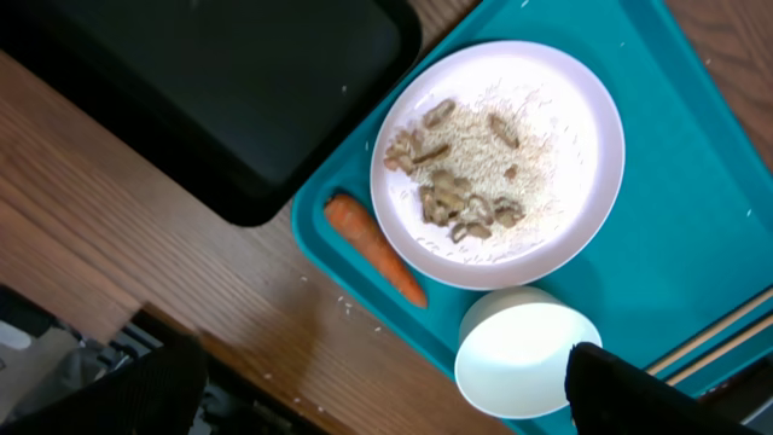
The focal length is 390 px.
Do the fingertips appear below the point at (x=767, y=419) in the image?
No
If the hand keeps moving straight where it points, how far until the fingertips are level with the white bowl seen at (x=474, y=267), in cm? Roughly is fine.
Roughly 21 centimetres
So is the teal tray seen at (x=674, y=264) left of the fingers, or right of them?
Right
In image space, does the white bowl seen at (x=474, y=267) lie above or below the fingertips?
Above
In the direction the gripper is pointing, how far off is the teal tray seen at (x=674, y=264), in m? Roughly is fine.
Roughly 0.22 metres
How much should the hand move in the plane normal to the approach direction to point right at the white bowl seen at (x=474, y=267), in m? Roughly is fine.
Right: 0.07 metres, then down: 0.11 metres
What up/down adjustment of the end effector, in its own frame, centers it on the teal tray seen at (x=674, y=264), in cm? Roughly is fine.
Down: 11 centimetres
